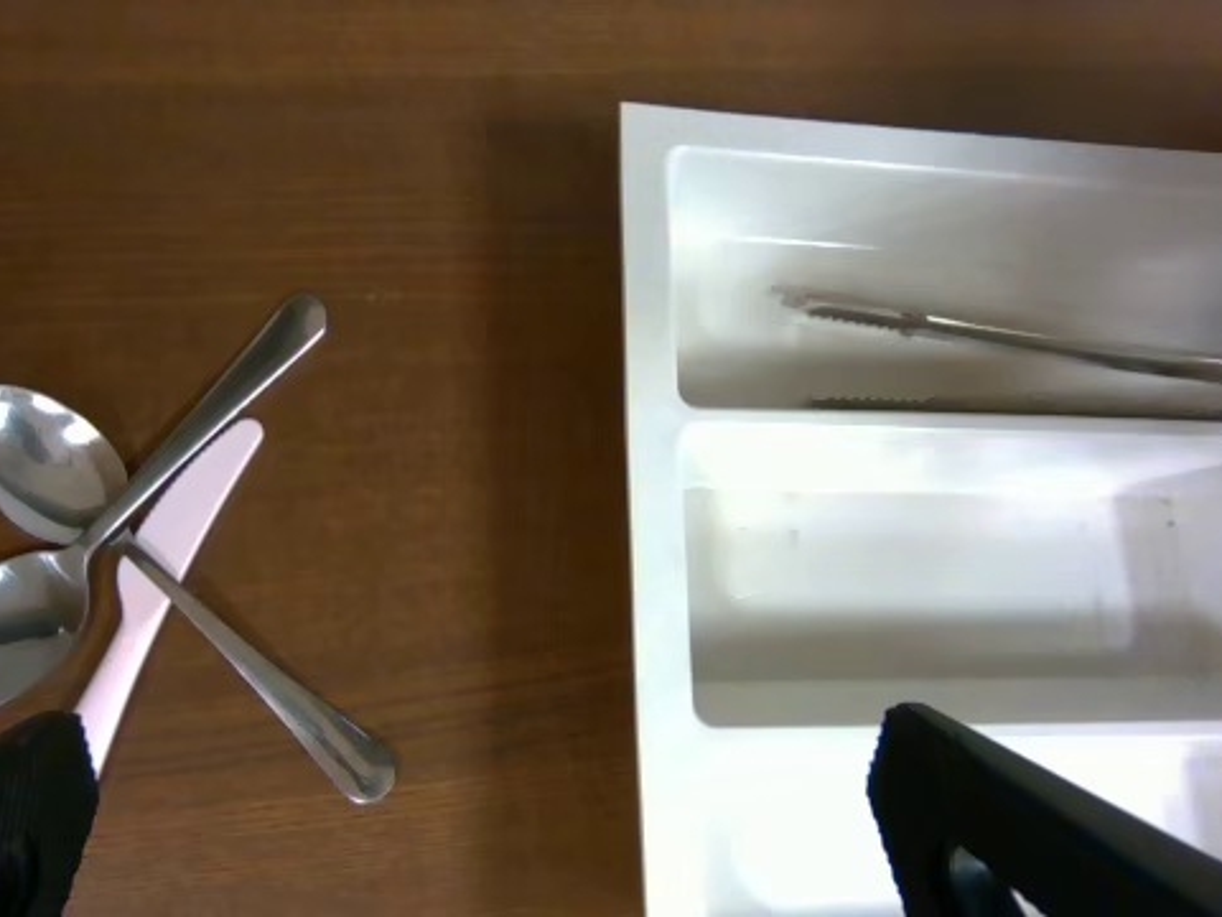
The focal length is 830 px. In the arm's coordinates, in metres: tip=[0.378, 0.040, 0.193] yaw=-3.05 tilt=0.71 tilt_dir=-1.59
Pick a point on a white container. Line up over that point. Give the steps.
White container: pixel (1027, 571)
Where the gripper would land: (431, 697)
Error right in the image ≈ 0.234 m
Error up in the image ≈ 0.049 m
Image right, in the arm's axes = (cos(yaw), sin(yaw)) = (cos(-3.05), sin(-3.05)) = (-0.996, -0.091)
Image up, in the arm's axes = (-sin(yaw), cos(yaw)) = (0.091, -0.996)
Move = error right × image right + error up × image up = 0.234 × (-0.996, -0.091) + 0.049 × (0.091, -0.996) = (-0.229, -0.070) m
New position = tip + move = (0.378, 0.040) + (-0.229, -0.070) = (0.149, -0.030) m
Distance to move = √((-0.229)² + (-0.070)²) = 0.239 m
Lined up already (within 0.02 m)? 0.239 ≥ 0.02, so no
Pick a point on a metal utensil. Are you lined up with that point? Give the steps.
Metal utensil: pixel (42, 459)
Where the gripper would land: (431, 697)
Error right in the image ≈ -0.136 m
Error up in the image ≈ 0.078 m
Image right, in the arm's axes = (cos(yaw), sin(yaw)) = (cos(-3.05), sin(-3.05)) = (-0.996, -0.091)
Image up, in the arm's axes = (-sin(yaw), cos(yaw)) = (0.091, -0.996)
Move = error right × image right + error up × image up = -0.136 × (-0.996, -0.091) + 0.078 × (0.091, -0.996) = (0.143, -0.065) m
New position = tip + move = (0.378, 0.040) + (0.143, -0.065) = (0.521, -0.025) m
Distance to move = √(0.143² + (-0.065)²) = 0.157 m
Lined up (within 0.02 m)? 0.157 ≥ 0.02, so no
